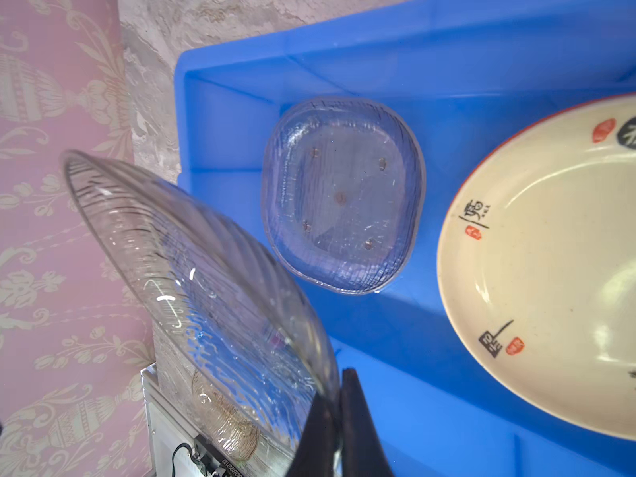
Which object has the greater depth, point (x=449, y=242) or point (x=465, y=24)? point (x=449, y=242)
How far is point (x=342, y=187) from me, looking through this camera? 23.1 cm
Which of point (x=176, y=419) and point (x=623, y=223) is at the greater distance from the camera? point (x=176, y=419)
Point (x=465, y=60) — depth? 12.0 cm
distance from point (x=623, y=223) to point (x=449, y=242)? 8.0 cm
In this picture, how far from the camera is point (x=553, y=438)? 18.2 cm
